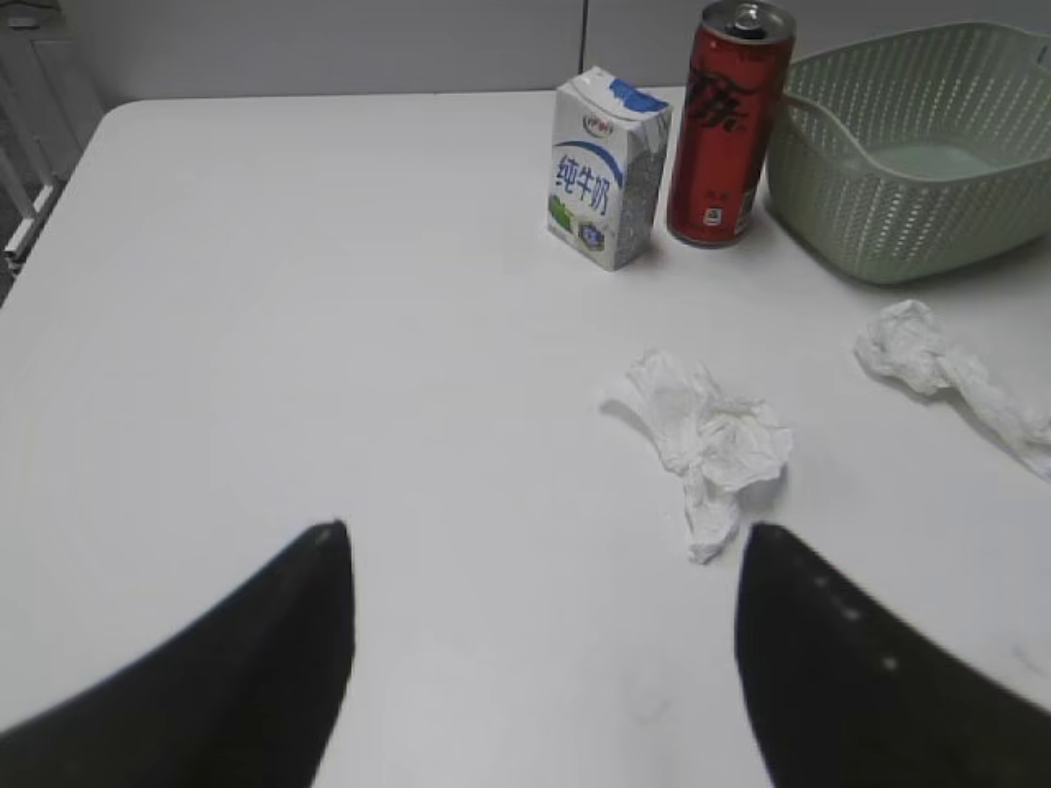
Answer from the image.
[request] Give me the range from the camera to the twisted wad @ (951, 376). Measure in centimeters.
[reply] Around 45.0cm.
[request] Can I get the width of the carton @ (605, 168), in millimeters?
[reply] Around 71mm.
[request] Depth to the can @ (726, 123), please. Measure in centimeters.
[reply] Around 48.8cm.
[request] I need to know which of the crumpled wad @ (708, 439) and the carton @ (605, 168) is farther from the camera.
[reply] The carton.
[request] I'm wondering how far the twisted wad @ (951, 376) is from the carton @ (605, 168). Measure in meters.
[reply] Around 0.232m.
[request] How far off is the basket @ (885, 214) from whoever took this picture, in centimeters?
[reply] Around 47.2cm.
